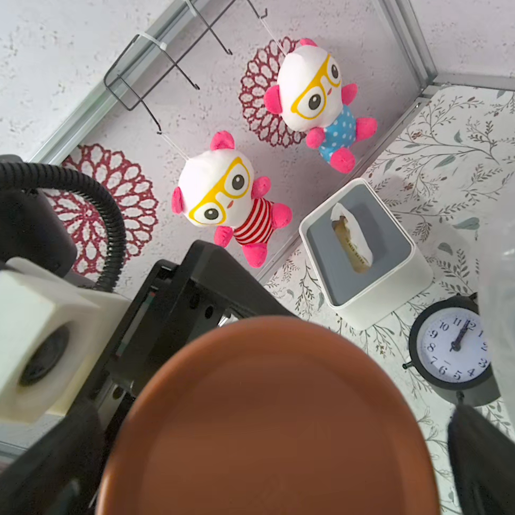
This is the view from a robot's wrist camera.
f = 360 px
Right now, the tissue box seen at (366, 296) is 0.346 meters from the gripper tips.
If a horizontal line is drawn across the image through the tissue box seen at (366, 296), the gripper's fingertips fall below it.
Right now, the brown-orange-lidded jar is 0.011 meters from the gripper tips.
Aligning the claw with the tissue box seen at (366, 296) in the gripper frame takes 0.105 meters right and 0.172 meters down.
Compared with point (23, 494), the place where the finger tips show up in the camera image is higher.
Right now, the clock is 0.319 meters from the gripper tips.
